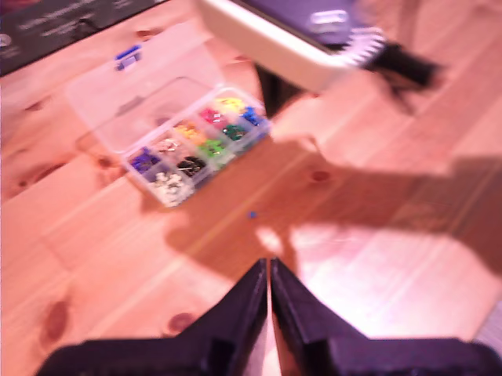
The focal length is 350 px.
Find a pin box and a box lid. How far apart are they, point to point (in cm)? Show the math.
Pin box: pixel (159, 105), depth ~ 35.1 cm
Box lid: pixel (147, 88), depth ~ 35.0 cm
Difference across the image ~ 2.1 cm
Depth difference = 35.1 - 35.0 = 0.1 cm
Distance = sqrt(difference across the image**2 + depth difference**2) = sqrt(2.1**2 + 0.1**2) = 2.1 cm
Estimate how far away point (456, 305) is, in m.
0.240
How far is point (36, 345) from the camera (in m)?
0.232
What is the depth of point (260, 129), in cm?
31.5
